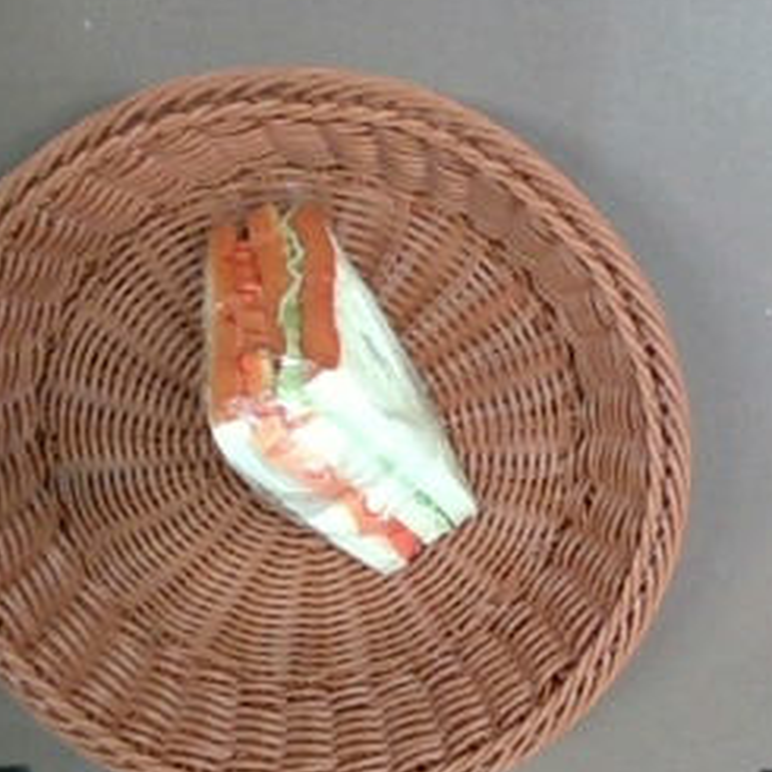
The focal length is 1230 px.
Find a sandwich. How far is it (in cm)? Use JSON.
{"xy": [322, 395], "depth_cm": 37.2}
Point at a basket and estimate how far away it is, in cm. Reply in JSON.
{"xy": [294, 691], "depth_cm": 52.2}
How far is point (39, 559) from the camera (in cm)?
49.5
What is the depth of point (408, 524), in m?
0.459
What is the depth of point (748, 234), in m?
0.497
